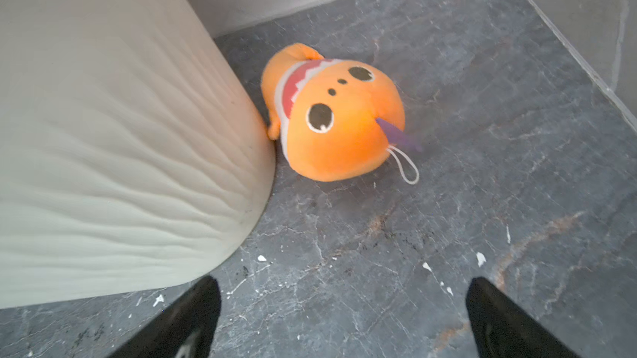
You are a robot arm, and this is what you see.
**How should the jaws travel relative to themselves to get to the bin @ (116,112)?**
10.2 cm left, then 4.7 cm up, then 4.9 cm forward

